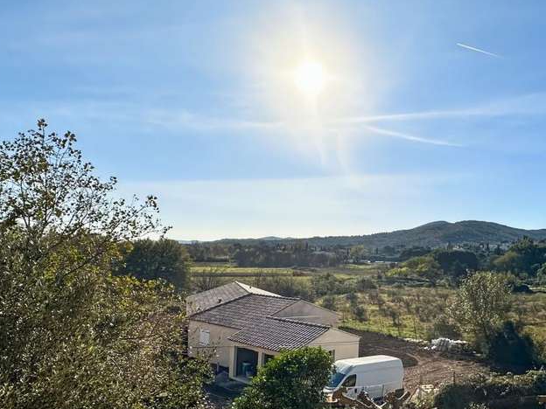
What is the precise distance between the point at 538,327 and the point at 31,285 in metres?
28.8

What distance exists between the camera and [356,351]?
840 inches

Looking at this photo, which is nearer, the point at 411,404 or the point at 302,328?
the point at 411,404

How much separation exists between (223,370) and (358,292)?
26.2 m

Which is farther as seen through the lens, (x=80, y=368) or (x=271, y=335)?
(x=271, y=335)

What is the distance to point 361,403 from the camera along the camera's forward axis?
6.38 meters

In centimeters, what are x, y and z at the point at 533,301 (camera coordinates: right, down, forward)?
(2049, 770, 3689)

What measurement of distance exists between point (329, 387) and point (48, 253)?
1072 centimetres

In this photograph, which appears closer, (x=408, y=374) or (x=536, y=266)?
(x=408, y=374)

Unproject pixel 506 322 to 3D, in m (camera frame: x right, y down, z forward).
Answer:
(12.05, 6.15, 24.41)

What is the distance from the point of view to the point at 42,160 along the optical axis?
390 inches

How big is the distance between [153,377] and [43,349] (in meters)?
3.16

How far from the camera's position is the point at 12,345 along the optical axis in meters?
6.02

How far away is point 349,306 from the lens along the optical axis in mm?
39454

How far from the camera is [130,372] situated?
27.9 ft

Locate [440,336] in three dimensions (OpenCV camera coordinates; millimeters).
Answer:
(10012, 7955, 28845)

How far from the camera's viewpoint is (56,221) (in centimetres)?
967

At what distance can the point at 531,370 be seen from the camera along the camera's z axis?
19.7 metres

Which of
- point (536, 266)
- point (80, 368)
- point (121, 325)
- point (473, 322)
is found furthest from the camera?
point (536, 266)

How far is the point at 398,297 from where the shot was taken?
43.2 meters

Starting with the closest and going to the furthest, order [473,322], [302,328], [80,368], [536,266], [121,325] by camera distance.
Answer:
[80,368] → [121,325] → [302,328] → [473,322] → [536,266]

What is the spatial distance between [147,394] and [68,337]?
2143 mm

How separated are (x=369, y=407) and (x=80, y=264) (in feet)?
16.1
